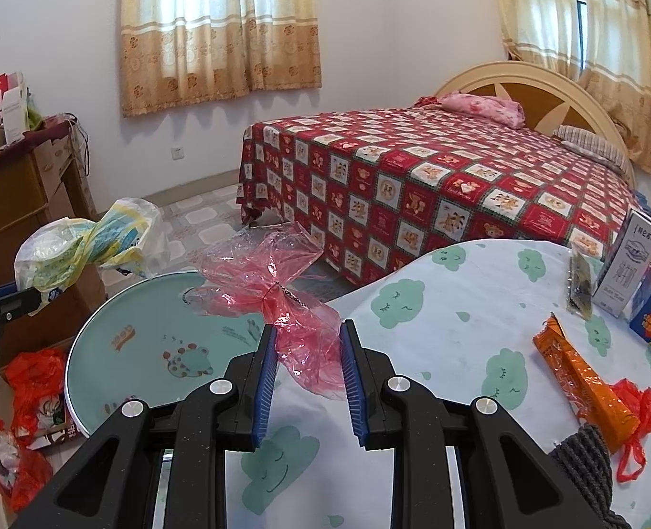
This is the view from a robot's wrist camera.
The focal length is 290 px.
Q: Quick one: depth of the crumpled pink plastic bag seen at column 281, row 293? Use millimetres. A rough figure will do. Just the number.
A: 136
Q: Quick one: depth of the basin seen at column 137, row 345? Use millimetres. A rough figure will do. Just the number.
A: 306
Q: Quick one: depth of the spot at pixel column 243, row 114? Use millimetres. A rough figure will do. Just the number.
A: 1919
Q: Quick one: depth of the spot at pixel column 488, row 288? Use millimetres. A rough figure will do. Just the number.
A: 278
Q: Quick one: depth of the spot at pixel column 261, row 66? Use millimetres. A rough figure will do. Just the number.
A: 1695
Q: Quick one: depth of the spot at pixel column 428, row 146? Use millimetres. A rough figure will do. Just the number.
A: 778
Q: camera distance: the spot at pixel column 242, row 352 less than the spot at pixel column 234, row 372?
A: No.
Q: What's the z-distance of the spot at pixel column 387, row 413 from the camera? Use millimetres. A rough figure will do. Just the number.
A: 71
